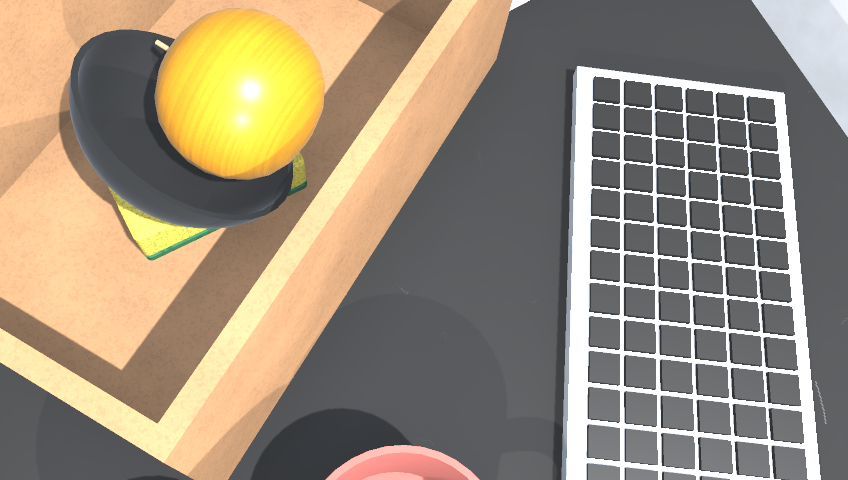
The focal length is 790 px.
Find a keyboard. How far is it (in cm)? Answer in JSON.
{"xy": [683, 286], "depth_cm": 42.9}
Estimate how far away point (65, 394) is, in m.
0.28
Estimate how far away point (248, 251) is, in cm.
43.2
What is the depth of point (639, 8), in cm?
52.2
